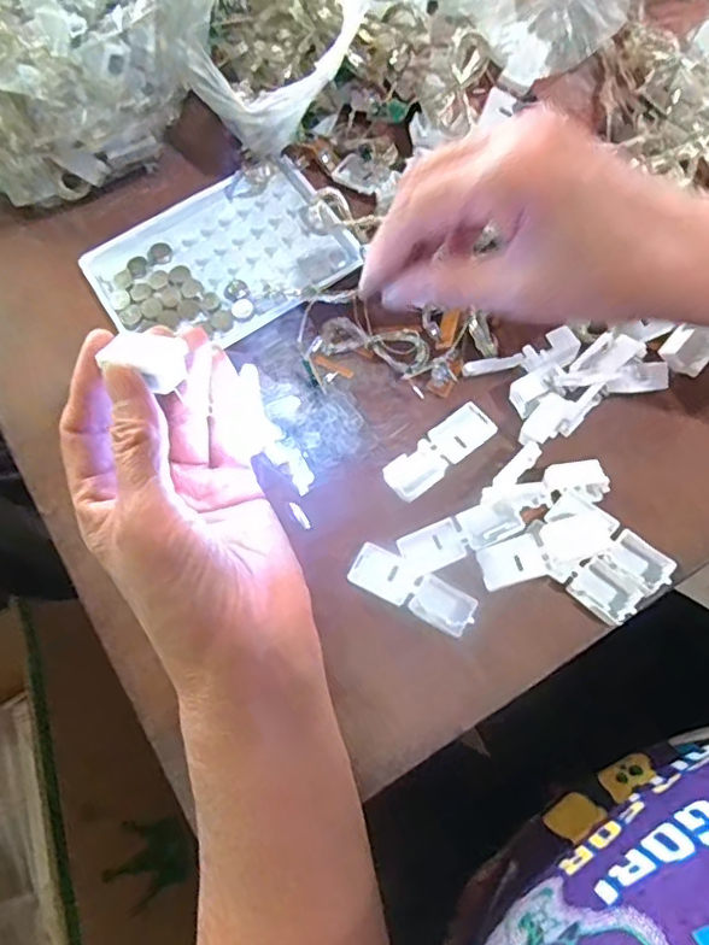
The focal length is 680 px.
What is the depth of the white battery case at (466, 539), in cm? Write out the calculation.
Edge pixels: (405, 561), (517, 511)
Physical size ≈ 5.5 cm
Size in pixels = √((517 − 405)² + (561 − 511)²) = 123 px
Distance = focal length × physical size ÷ size in pixels = 680 × 5.5 ÷ 123 = 30.4 cm
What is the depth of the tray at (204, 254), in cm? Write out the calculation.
Edge pixels: (113, 324), (329, 206)
Physical size ≈ 13.3 cm
Size in pixels = √((329 − 113)² + (324 − 206)²) = 246 px
Distance = focal length × physical size ÷ size in pixels = 680 × 13.3 ÷ 246 = 36.8 cm
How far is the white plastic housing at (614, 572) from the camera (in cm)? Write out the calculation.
Edge pixels: (587, 610), (656, 549)
Physical size ≈ 4.0 cm
Size in pixels = √((656 − 587)² + (610 − 549)²) = 92 px
Distance = focal length × physical size ÷ size in pixels = 680 × 4.0 ÷ 92 = 29.6 cm
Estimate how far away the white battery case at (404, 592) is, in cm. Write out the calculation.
Edge pixels: (354, 559), (474, 621)
Physical size ≈ 6.0 cm
Size in pixels = √((474 − 354)² + (621 − 559)²) = 135 px
Distance = focal length × physical size ÷ size in pixels = 680 × 6.0 ÷ 135 = 30.2 cm
